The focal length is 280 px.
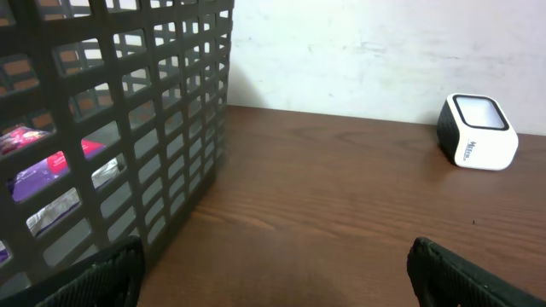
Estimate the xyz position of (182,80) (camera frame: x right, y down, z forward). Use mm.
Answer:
(-75, -60, 223)

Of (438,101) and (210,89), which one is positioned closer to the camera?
(210,89)

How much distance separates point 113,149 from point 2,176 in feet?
0.20

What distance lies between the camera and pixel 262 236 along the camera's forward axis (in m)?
0.31

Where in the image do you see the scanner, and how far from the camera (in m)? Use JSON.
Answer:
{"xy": [478, 132], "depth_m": 0.421}

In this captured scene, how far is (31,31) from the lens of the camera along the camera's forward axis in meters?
0.11

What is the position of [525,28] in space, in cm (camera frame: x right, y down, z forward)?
(43.2, -21.8, 47.6)

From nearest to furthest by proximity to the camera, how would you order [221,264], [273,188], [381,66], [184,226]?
[221,264], [184,226], [273,188], [381,66]

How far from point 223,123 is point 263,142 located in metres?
0.15

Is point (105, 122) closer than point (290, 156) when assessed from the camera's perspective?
Yes

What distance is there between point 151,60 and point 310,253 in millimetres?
237

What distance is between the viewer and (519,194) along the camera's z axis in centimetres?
39.6

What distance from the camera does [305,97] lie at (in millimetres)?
592

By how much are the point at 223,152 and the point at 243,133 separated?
2.76 inches

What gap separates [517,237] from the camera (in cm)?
32.5

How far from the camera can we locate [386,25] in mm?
501

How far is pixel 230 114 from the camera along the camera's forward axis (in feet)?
1.92

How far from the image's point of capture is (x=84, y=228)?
0.552 feet

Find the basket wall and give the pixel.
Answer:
(112, 128)
